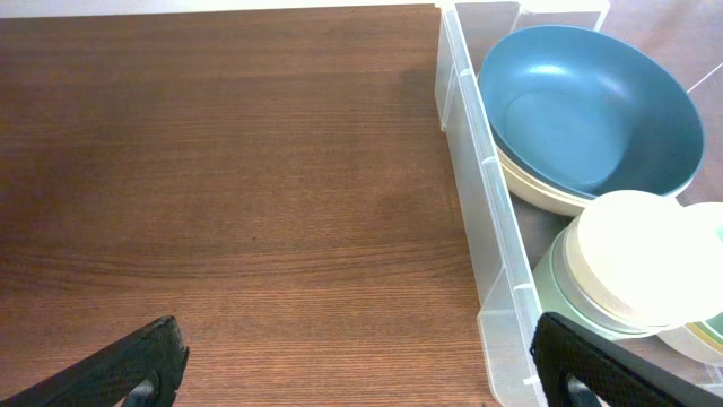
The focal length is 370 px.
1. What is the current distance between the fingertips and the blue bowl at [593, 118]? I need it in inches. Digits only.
15.7
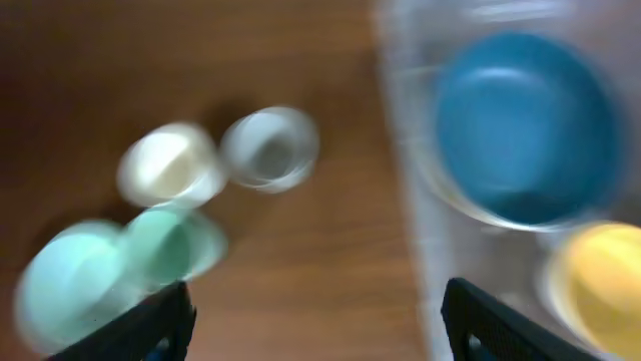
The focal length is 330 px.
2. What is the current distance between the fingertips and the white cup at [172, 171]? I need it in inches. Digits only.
13.4
